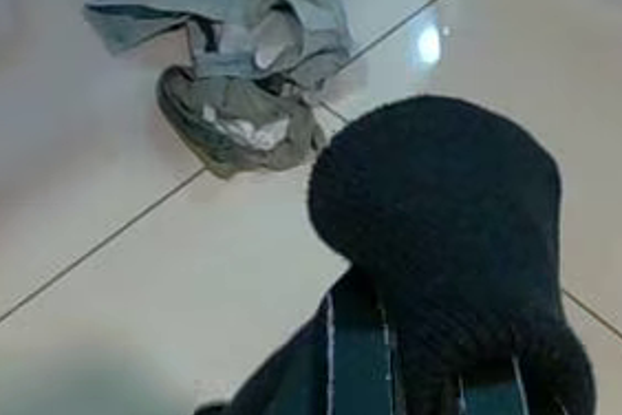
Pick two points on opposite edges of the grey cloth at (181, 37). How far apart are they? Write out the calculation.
True size ~ 30.7 cm
Edge pixels: (90, 1), (316, 91)
Size in pixels = sqrt((316 - 90)**2 + (91 - 1)**2) = 243 px
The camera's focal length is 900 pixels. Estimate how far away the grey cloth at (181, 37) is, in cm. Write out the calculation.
Depth = focal length * true size / size in pixels = 900 * 30.7 / 243 = 113.7 cm
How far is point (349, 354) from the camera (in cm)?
8.0
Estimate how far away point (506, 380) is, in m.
0.08
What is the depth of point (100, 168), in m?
1.02
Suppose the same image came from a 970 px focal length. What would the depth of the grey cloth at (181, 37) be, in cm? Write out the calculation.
Depth = focal length * true size / size in pixels = 970 * 30.7 / 243 = 122.5 cm
